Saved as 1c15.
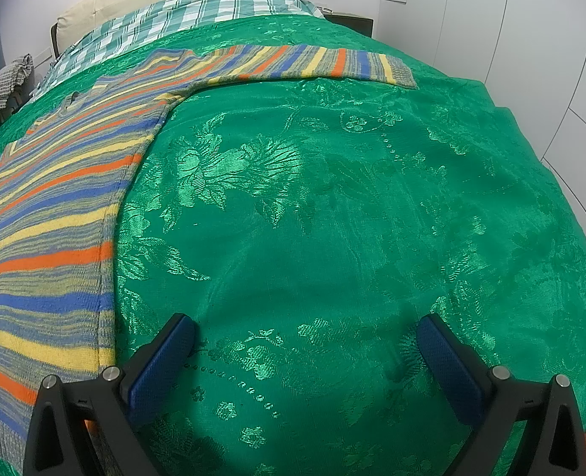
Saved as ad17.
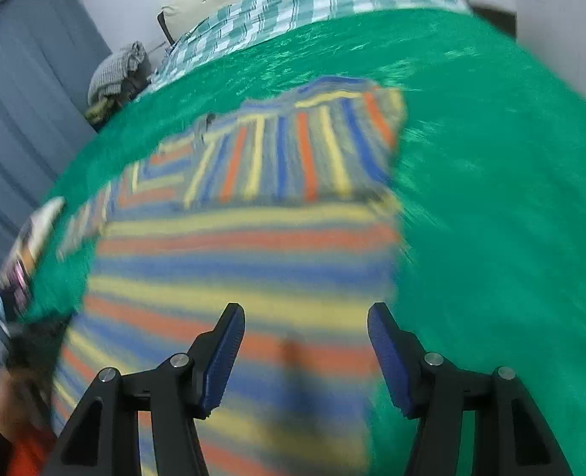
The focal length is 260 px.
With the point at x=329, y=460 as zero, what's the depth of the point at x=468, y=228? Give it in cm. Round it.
4
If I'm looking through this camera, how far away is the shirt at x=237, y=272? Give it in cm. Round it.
17
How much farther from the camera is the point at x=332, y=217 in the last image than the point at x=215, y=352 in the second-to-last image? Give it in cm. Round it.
7
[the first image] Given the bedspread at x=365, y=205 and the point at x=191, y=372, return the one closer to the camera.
point at x=191, y=372
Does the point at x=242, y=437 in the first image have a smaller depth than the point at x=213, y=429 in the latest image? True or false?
true
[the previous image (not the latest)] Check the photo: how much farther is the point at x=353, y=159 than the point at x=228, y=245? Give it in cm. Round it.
3
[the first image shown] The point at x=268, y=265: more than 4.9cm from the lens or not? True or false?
true
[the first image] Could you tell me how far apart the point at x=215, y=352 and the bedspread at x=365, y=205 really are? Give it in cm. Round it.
10
